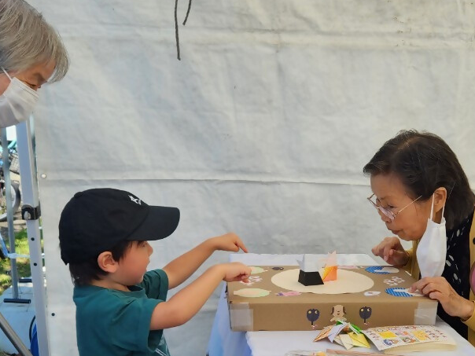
[request] How long does the paper booklet on table at (x=409, y=339) measure from end to end?
(A) 0.17 metres
(B) 0.27 metres
(C) 0.07 metres
(D) 0.11 metres
[reply] (A)
